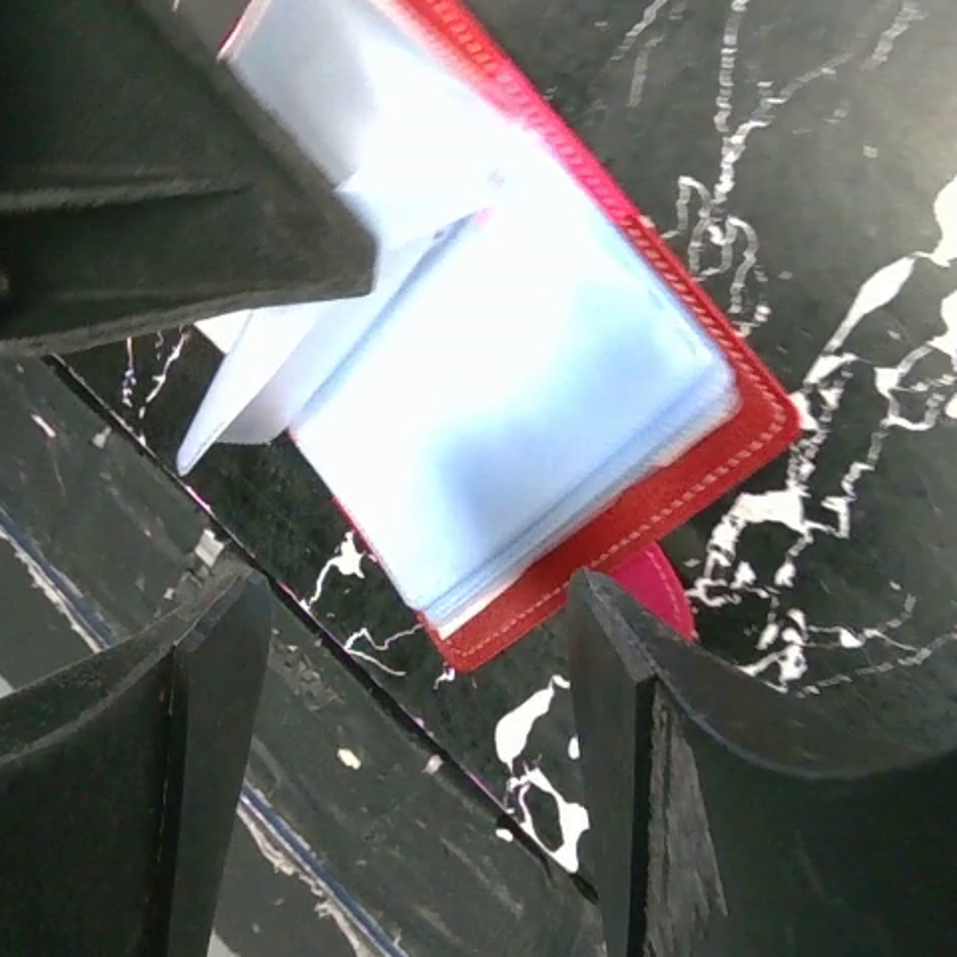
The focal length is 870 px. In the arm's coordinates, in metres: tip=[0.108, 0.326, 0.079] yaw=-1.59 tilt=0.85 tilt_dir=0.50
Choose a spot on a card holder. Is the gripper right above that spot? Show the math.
Card holder: pixel (529, 403)
Spot straight below the gripper: (534, 532)
Error right in the image ≈ -0.001 m
Error up in the image ≈ 0.029 m
Image right, in the arm's axes = (cos(yaw), sin(yaw)) = (cos(-1.59), sin(-1.59)) = (-0.019, -1.000)
Image up, in the arm's axes = (-sin(yaw), cos(yaw)) = (1.000, -0.019)
Move = error right × image right + error up × image up = -0.001 × (-0.019, -1.000) + 0.029 × (1.000, -0.019) = (0.029, 0.000) m
New position = tip + move = (0.108, 0.326) + (0.029, 0.000) = (0.137, 0.326) m
Distance to move = √(0.029² + 0.000²) = 0.029 m
Lined up (within 0.02 m)? 0.029 ≥ 0.02, so no
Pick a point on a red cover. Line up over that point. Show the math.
Red cover: pixel (752, 437)
Spot straight below the gripper: (534, 532)
Error right in the image ≈ 0.046 m
Error up in the image ≈ 0.023 m
Image right, in the arm's axes = (cos(yaw), sin(yaw)) = (cos(-1.59), sin(-1.59)) = (-0.019, -1.000)
Image up, in the arm's axes = (-sin(yaw), cos(yaw)) = (1.000, -0.019)
Move = error right × image right + error up × image up = 0.046 × (-0.019, -1.000) + 0.023 × (1.000, -0.019) = (0.022, -0.046) m
New position = tip + move = (0.108, 0.326) + (0.022, -0.046) = (0.130, 0.280) m
Distance to move = √(0.022² + (-0.046)²) = 0.051 m
Already lined up (within 0.02 m)? 0.051 ≥ 0.02, so no
